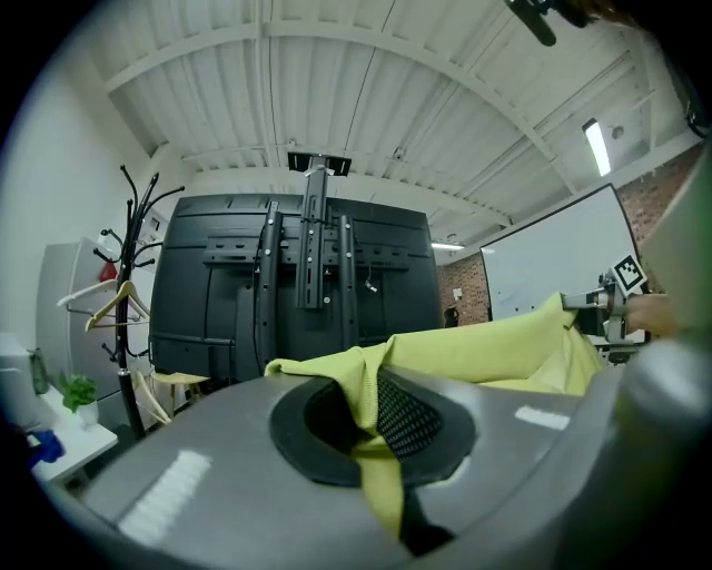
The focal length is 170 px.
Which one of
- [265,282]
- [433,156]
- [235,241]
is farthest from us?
[433,156]

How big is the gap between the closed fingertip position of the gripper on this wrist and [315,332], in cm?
41.1

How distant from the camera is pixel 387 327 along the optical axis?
0.583m

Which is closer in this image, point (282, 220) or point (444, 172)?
point (282, 220)

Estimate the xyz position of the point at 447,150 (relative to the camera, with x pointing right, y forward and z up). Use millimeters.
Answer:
(1028, 1513, 1539)

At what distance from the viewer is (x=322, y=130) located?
130.2 cm

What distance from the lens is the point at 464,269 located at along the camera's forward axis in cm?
399.5

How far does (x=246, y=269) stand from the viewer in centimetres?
47.4

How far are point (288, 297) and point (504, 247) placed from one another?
5.310ft

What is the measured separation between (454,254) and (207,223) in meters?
4.835

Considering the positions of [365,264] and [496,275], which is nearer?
[365,264]

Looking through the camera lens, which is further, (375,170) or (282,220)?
(375,170)

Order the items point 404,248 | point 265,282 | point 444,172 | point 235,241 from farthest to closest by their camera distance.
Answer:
point 444,172
point 404,248
point 235,241
point 265,282

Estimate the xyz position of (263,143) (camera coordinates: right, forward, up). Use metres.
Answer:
(-1.007, 1.320, 1.482)

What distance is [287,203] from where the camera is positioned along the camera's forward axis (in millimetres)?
601

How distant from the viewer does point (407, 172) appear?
1.907 meters

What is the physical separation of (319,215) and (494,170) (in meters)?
2.695

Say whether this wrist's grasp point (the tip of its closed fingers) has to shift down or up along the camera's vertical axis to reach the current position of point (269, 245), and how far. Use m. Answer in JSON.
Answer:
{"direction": "up", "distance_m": 0.154}

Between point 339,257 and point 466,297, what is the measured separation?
448.6 centimetres

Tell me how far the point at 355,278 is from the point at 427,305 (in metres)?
0.366

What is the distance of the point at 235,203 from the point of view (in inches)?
21.32

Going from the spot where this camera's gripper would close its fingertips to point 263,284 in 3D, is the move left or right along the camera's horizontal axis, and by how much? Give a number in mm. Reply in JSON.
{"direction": "left", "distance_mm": 246}

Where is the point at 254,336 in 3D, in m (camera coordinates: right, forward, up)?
(-0.262, 0.372, -0.133)

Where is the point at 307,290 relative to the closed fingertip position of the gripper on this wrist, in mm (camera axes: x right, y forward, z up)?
(-150, 345, 36)

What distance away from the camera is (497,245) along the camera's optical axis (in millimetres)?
1202

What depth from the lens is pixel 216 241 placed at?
1.361ft

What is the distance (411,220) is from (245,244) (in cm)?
68.1
